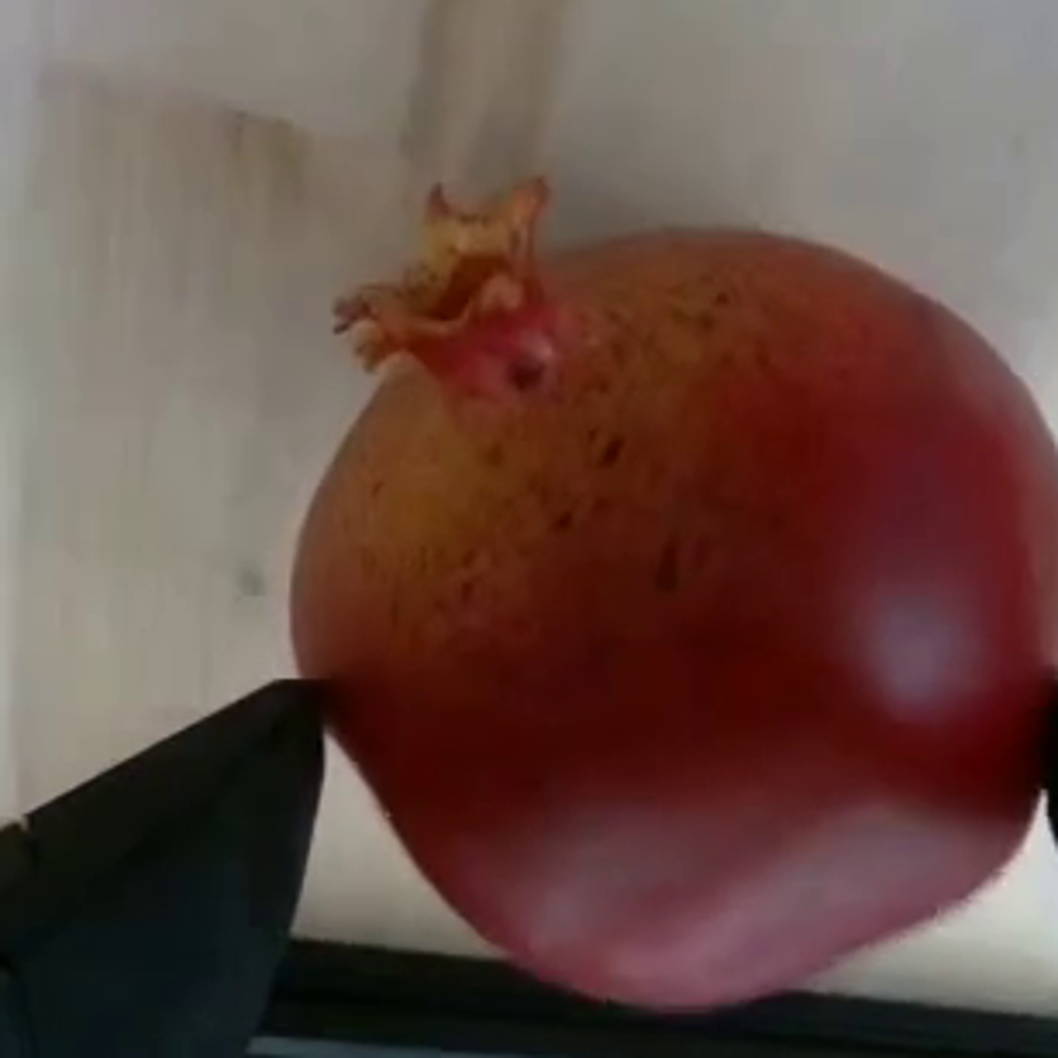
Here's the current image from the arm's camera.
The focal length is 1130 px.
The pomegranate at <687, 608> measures 7.1 centimeters across.
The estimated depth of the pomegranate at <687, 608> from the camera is 9.0 centimeters.
